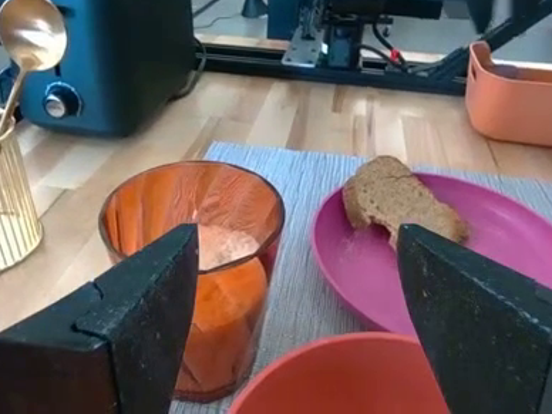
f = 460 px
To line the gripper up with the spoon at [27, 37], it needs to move 0.168 meters left.
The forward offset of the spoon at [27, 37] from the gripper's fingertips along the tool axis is 0.226 meters.
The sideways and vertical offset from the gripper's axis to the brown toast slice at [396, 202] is 0.102 meters right and 0.104 meters down.
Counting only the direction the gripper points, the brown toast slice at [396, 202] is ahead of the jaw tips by 0.246 meters.
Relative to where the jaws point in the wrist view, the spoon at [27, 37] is 0.029 meters up.
